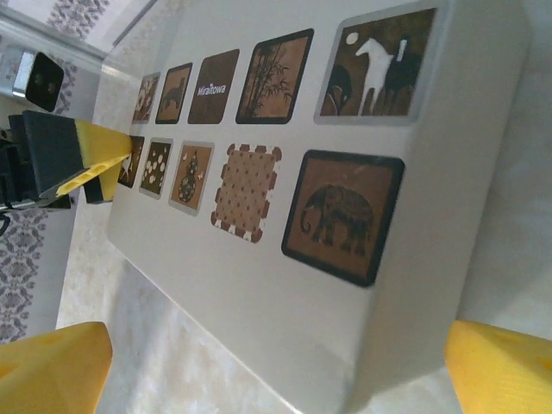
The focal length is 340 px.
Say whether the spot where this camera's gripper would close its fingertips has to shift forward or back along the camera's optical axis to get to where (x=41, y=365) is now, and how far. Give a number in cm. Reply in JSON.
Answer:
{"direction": "back", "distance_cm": 2.5}

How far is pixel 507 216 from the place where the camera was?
14.7 centimetres

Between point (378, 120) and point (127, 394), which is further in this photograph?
point (127, 394)

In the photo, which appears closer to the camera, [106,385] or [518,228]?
[518,228]

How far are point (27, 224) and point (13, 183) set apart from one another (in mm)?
560

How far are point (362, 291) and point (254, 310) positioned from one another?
0.048 meters

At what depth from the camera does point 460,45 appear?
4.00 inches

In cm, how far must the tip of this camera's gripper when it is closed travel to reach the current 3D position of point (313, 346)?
2.0

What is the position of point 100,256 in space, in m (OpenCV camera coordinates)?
(-0.275, 0.072, 0.527)

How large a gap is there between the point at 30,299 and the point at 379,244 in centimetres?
80.6

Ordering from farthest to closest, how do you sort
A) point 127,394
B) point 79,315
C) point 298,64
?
point 79,315, point 127,394, point 298,64

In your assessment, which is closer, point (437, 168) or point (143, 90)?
point (437, 168)

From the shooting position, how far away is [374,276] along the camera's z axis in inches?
3.85

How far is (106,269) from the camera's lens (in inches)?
19.61

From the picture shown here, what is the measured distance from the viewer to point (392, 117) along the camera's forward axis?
0.331 ft

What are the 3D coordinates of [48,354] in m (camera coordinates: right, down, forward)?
(-0.049, 0.031, 0.072)

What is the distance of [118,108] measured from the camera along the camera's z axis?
0.590 metres

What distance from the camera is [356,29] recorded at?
0.115 metres

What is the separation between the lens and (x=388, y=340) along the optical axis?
0.346 feet

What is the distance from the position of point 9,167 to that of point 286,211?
21.7 centimetres

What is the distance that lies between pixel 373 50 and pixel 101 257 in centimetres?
52.7

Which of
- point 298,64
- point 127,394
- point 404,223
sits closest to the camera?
point 404,223

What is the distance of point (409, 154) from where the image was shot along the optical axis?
96 millimetres

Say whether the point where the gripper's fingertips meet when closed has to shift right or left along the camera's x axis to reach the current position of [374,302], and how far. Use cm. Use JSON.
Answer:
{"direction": "right", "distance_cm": 2.8}

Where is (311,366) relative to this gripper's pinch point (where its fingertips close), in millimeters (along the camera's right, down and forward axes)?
(11, 14, 14)

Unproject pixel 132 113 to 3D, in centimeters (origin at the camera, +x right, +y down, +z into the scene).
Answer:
(-22.7, -15.3, 53.2)
